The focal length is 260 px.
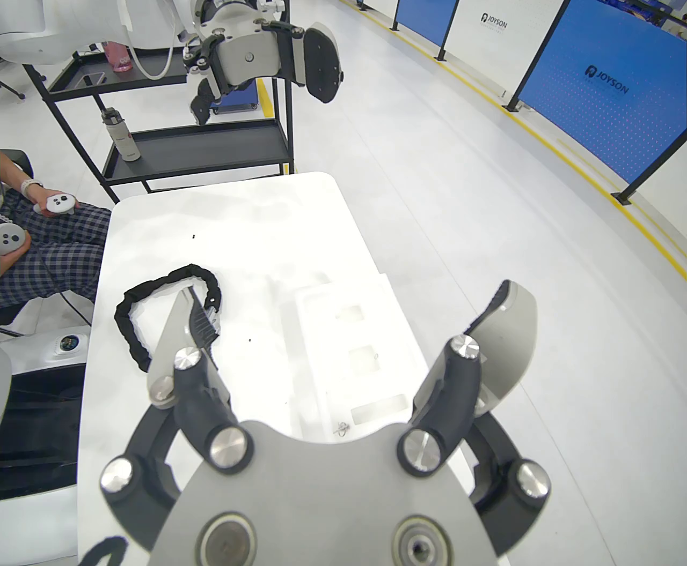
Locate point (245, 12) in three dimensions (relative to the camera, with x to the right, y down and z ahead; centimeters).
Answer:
(-8.6, -25.1, 22.9)

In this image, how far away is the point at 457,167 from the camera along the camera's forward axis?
182.0cm

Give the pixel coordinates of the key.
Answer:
(342, 427)

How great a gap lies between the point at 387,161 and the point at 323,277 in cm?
147.8

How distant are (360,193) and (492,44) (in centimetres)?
254.3

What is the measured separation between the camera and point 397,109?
2.223m

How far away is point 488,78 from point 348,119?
2.018 meters

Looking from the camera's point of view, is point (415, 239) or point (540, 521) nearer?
point (540, 521)

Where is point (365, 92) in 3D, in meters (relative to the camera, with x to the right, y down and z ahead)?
(0.277, -1.696, 2.349)

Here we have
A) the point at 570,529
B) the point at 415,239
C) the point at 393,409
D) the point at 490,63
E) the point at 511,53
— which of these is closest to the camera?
the point at 393,409

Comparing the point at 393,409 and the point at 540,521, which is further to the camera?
the point at 540,521

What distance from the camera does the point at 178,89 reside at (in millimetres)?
2195

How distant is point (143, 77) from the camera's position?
78.8 cm

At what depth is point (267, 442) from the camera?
0.061 m

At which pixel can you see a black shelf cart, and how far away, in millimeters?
(198, 144), 1132 millimeters

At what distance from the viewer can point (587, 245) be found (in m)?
1.533

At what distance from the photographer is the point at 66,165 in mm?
1505

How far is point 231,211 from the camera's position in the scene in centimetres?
65.7

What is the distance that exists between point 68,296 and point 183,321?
4.881ft
